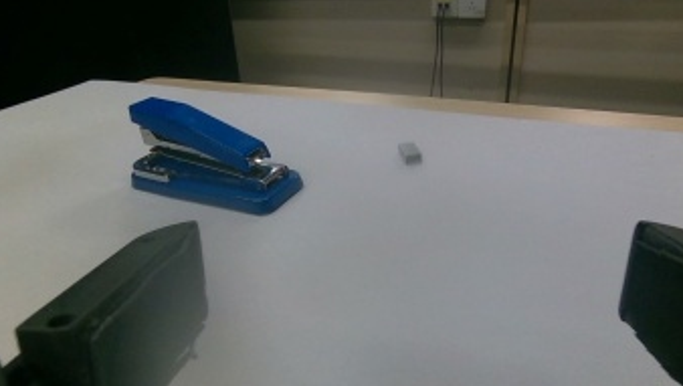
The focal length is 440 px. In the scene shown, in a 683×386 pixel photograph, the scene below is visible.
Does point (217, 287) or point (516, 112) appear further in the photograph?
point (516, 112)

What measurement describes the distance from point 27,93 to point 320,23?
97.9cm

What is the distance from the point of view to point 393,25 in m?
1.501

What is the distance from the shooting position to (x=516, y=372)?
0.548ft

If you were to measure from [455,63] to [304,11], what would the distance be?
1.873 feet

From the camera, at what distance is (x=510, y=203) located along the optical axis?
274 mm

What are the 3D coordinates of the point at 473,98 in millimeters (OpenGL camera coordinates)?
(464, 331, -1518)

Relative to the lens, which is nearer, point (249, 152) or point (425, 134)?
point (249, 152)

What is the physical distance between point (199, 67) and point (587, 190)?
3.981 feet

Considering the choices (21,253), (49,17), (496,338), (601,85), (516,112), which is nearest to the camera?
(496,338)

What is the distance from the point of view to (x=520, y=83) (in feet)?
4.716

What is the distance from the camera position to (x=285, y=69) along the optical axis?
174.1cm

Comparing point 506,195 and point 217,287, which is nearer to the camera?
point 217,287

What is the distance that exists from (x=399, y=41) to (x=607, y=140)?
4.188ft

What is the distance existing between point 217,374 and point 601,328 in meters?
0.165

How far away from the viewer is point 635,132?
343mm

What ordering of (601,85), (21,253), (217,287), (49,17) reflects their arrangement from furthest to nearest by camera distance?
1. (601,85)
2. (49,17)
3. (21,253)
4. (217,287)

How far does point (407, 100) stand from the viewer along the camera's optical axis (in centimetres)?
54.0

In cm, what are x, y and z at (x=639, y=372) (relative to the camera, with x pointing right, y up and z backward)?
(11.6, -7.0, -16.0)

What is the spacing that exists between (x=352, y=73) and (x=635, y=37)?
0.915 meters

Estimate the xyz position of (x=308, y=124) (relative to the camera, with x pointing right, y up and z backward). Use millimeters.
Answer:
(-31, 66, -428)

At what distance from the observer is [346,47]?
62.97 inches

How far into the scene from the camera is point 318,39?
1628mm
